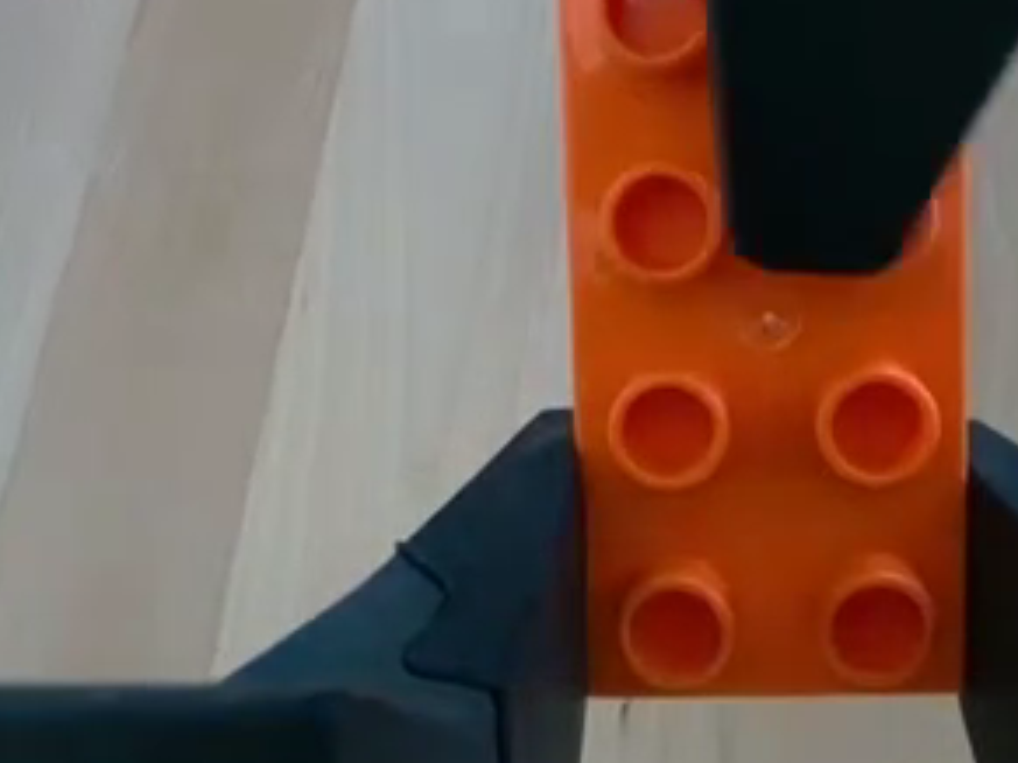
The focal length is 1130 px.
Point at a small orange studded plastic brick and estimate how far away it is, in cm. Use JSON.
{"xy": [771, 421], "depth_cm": 8.9}
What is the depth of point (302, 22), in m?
0.241
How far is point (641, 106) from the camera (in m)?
0.089
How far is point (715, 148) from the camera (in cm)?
8.0
